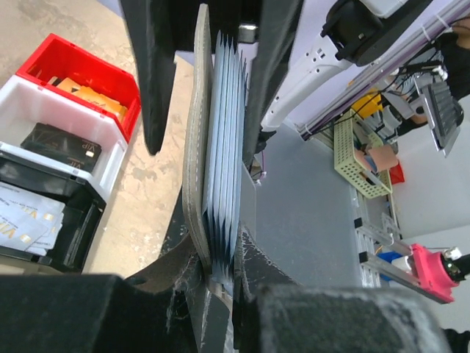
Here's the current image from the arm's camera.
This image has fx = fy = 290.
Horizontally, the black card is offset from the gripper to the left.
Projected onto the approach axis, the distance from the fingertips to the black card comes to 26.1 centimeters.
